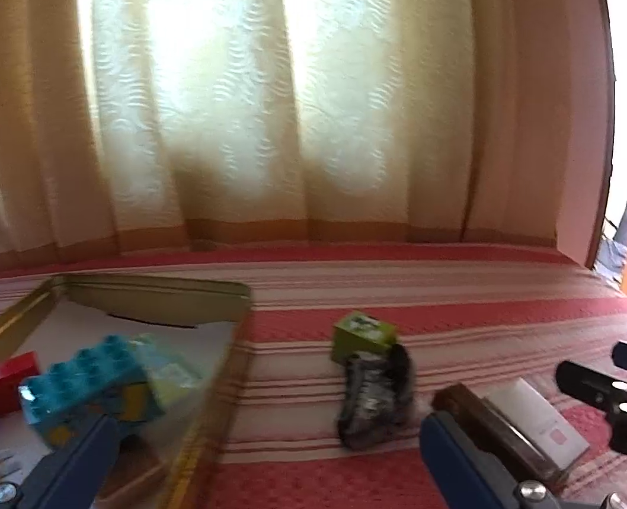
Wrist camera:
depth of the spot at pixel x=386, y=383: 20.1 centimeters.
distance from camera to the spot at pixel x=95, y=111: 35.5 centimeters.
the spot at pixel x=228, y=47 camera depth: 37.1 centimeters.
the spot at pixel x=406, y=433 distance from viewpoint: 20.0 centimeters.
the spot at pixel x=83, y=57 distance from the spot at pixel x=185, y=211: 25.3 centimeters.
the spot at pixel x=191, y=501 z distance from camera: 12.3 centimeters.
